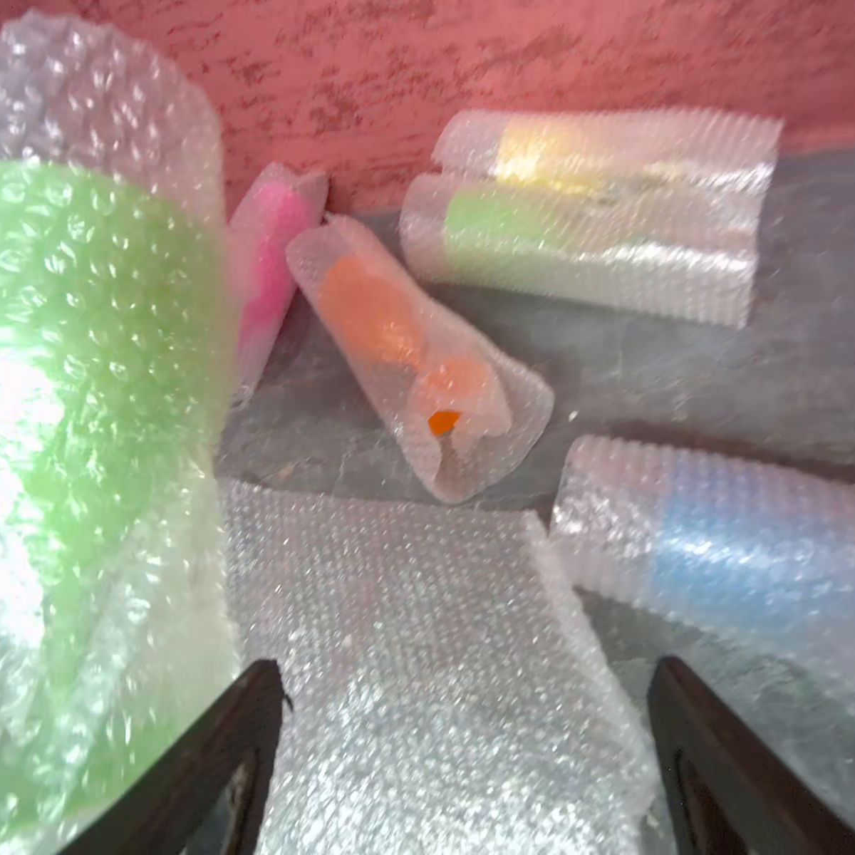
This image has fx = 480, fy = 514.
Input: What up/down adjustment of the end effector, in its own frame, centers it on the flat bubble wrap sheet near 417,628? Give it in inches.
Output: Move the gripper 7.6 inches down.
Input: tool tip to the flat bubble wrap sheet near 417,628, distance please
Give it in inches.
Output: Estimated at 10.6 inches.
